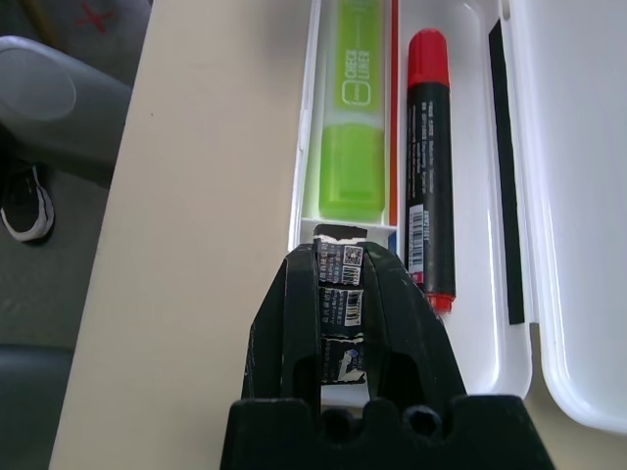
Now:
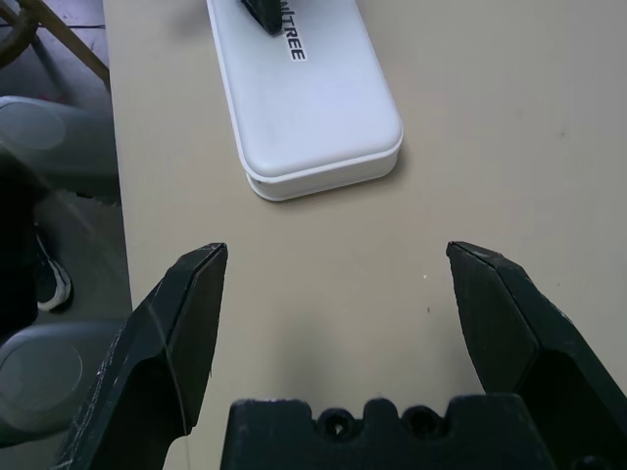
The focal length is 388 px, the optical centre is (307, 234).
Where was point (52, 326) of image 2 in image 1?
out of view
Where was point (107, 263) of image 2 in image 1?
[97, 211]
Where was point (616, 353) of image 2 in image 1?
out of view
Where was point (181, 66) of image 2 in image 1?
[242, 120]
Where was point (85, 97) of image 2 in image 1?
[130, 24]
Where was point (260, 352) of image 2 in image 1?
out of view
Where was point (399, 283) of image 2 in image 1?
out of view
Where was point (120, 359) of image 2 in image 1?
on the gripper
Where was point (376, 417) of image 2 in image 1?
on the gripper
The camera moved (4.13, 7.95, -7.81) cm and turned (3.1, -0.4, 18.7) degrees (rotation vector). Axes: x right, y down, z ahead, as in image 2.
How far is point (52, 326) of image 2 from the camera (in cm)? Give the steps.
Same point in image 1: out of view, so can't triangulate
Estimated depth ≈ 32.3 cm
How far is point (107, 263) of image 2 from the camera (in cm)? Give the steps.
Same point in image 1: (97, 211)
Lens distortion: small
Without the rotation = (97, 211) rotated by (-3.1, 0.4, -18.7) degrees = (107, 300)
Disparity in y = 300 - 263 = 37 px
Pixels from centre = 300 - 234 = 66 px
Depth = (focal length × move down - pixels from centre × move ahead) / disparity = (388 × 7.95 - 66 × (-7.81)) / 37 = (3084.6 - (-515.46)) / 37 = 3600.06 / 37 = 97.3 cm
